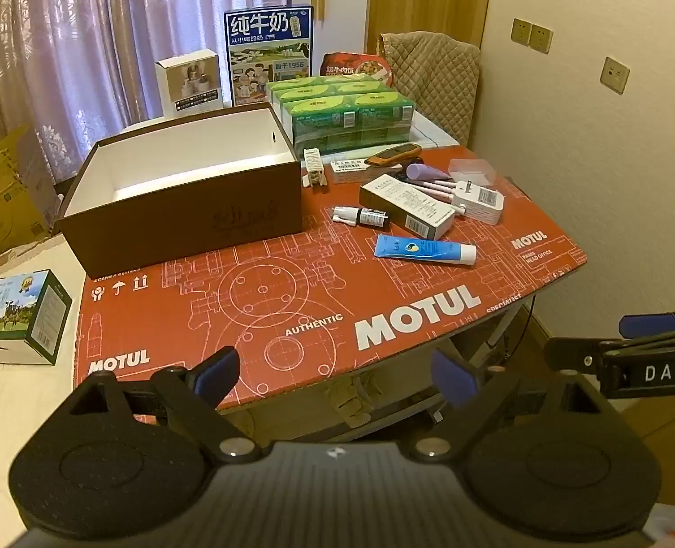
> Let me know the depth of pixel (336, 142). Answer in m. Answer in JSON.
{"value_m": 0.628}
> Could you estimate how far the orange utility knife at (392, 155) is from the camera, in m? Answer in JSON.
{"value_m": 0.573}
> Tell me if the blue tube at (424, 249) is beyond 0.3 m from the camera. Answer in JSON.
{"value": true}
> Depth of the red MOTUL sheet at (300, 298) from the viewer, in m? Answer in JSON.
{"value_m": 0.408}
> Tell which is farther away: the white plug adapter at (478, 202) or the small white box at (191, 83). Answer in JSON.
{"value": "small white box"}
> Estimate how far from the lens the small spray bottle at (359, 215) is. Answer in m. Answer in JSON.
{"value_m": 0.492}
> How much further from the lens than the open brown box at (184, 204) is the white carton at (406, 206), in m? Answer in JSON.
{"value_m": 0.095}
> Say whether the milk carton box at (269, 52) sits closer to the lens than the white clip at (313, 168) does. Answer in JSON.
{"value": false}
